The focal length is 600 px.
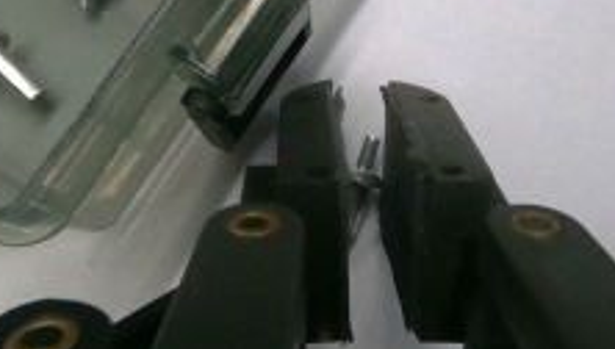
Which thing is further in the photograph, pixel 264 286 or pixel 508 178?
pixel 508 178

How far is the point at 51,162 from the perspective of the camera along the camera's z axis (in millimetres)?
66

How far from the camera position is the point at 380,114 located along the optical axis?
0.371 ft

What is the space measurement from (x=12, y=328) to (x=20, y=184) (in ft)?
0.171

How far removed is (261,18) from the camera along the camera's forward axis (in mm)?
82

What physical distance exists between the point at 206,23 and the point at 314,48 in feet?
0.132

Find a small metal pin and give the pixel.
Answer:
[364, 173]

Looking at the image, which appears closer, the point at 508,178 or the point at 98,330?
the point at 98,330

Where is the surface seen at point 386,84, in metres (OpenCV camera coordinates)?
(0.015, -0.017, 0.114)

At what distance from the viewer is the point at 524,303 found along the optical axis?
2.49 inches

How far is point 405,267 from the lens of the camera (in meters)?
0.087

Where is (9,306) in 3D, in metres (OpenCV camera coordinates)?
(-0.051, 0.023, 0.104)

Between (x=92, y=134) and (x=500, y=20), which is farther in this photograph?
(x=500, y=20)

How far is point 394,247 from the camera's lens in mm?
92

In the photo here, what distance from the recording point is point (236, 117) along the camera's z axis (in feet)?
0.298

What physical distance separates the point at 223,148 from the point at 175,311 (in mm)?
45

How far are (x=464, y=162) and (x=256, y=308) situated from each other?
0.119 feet

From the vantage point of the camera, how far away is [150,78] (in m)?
0.075
